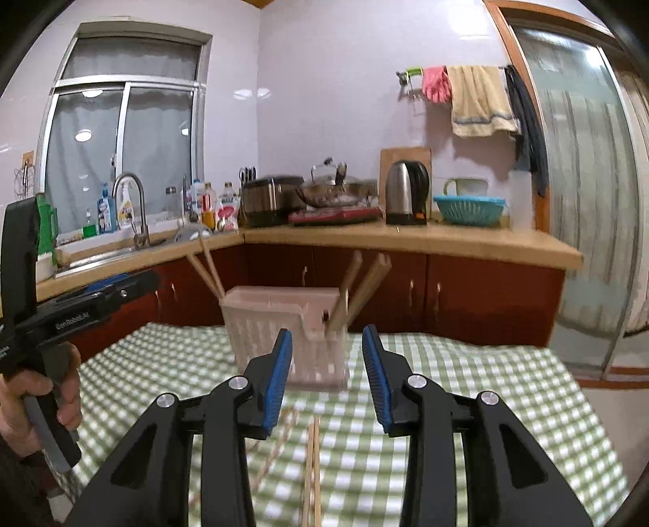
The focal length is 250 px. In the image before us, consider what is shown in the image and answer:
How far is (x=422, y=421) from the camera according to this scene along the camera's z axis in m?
0.060

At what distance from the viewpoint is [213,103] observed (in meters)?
1.244

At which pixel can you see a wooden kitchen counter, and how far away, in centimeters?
[405,239], 59.3 centimeters

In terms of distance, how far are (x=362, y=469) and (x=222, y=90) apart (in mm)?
1977

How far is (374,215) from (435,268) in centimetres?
49.0

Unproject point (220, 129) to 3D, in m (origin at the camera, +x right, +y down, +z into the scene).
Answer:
(-0.704, -0.953, 1.342)

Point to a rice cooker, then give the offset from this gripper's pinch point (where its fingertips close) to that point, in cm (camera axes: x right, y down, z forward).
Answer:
(271, 199), offset (-24.4, -36.5, 92.0)

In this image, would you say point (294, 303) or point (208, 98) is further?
point (208, 98)

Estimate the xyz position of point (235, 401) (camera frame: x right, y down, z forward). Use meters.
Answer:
(-0.030, 0.041, 0.069)

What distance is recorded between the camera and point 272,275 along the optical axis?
3.070ft

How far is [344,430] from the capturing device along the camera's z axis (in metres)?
0.274

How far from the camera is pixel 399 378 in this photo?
8.3 centimetres

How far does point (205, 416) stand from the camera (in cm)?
6.1

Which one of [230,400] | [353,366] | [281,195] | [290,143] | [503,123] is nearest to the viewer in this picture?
[230,400]

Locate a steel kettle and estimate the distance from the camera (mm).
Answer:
(407, 197), 771 mm

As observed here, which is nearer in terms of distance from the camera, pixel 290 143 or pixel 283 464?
pixel 283 464

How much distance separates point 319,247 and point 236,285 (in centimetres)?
42.3

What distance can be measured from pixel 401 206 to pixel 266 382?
0.805 metres

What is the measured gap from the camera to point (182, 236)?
0.953m

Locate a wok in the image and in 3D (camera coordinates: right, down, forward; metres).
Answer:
[336, 190], at (0.035, -0.307, 0.884)

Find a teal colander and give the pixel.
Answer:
(470,208)

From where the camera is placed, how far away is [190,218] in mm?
1174
